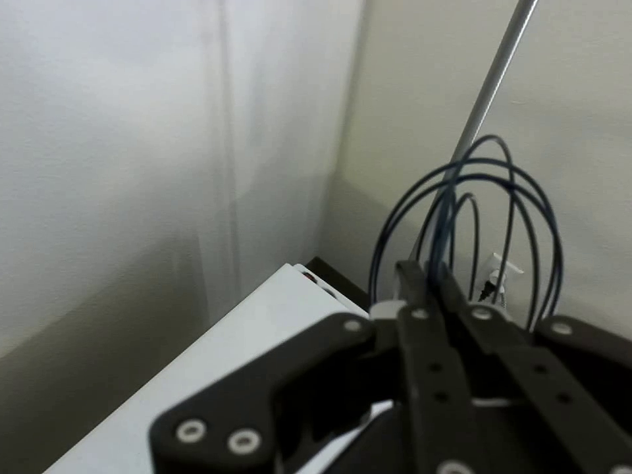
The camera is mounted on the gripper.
* **lens-to-point (204, 324) distance:** 108 cm.
* **lens-to-point (599, 70) distance:** 66 cm.
* **lens-to-point (91, 231) distance:** 66 cm.
* **lens-to-point (172, 342) distance:** 102 cm.
* **lens-to-point (91, 189) distance:** 62 cm.
* **lens-to-point (22, 22) distance:** 45 cm.
* **depth to point (597, 345):** 11 cm.
